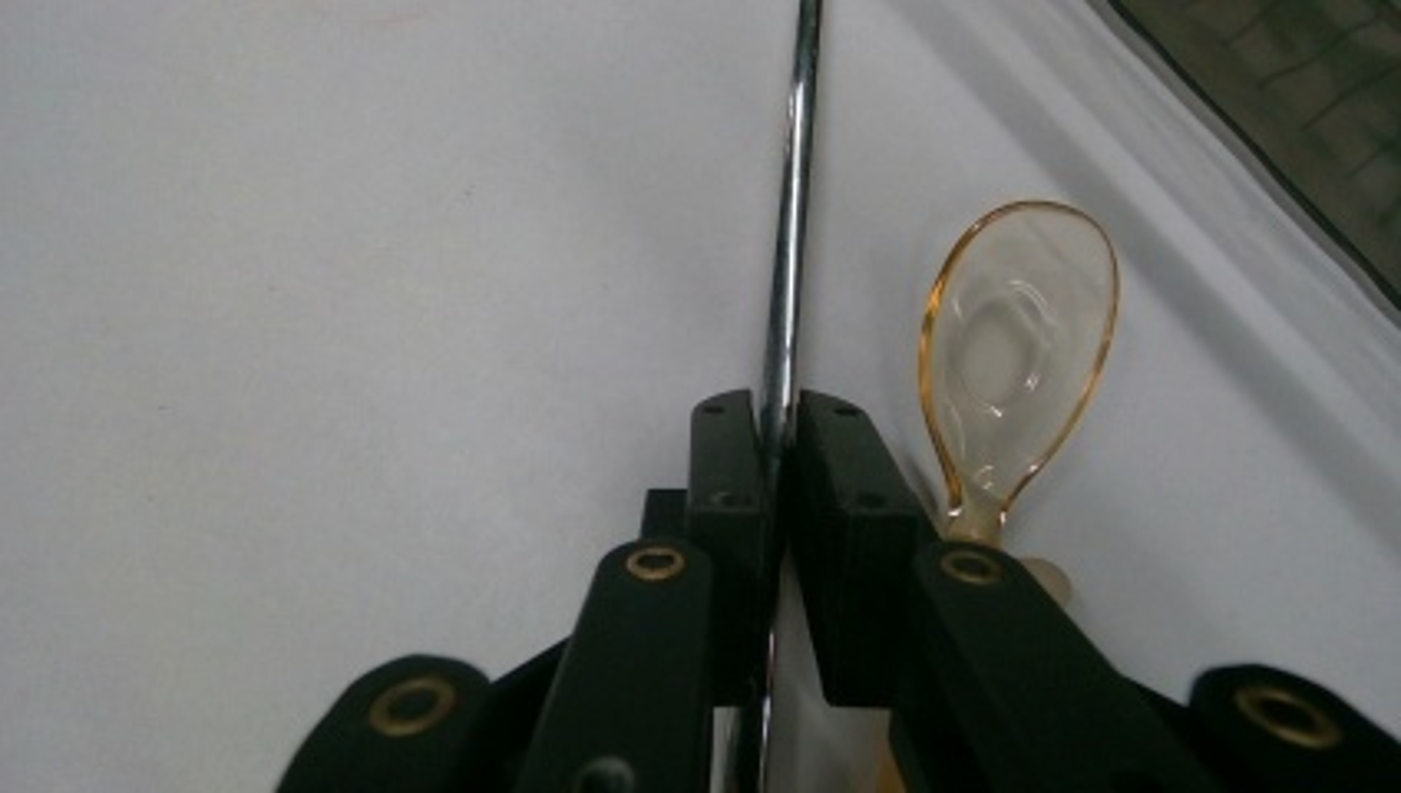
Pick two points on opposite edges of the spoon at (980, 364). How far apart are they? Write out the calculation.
Real span ~ 2.9 cm
Edges: (919, 349), (1092, 392)
Span in pixels = sqrt((1092 - 919)**2 + (392 - 349)**2) = 178 px
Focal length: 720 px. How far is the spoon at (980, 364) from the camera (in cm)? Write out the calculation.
Depth = focal length * real span / span in pixels = 720 * 2.9 / 178 = 11.7 cm
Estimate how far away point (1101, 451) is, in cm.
11.3
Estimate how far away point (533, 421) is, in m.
0.11
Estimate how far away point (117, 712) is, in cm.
10.0
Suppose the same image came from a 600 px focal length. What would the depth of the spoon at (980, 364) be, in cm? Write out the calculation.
Depth = focal length * real span / span in pixels = 600 * 2.9 / 178 = 9.8 cm
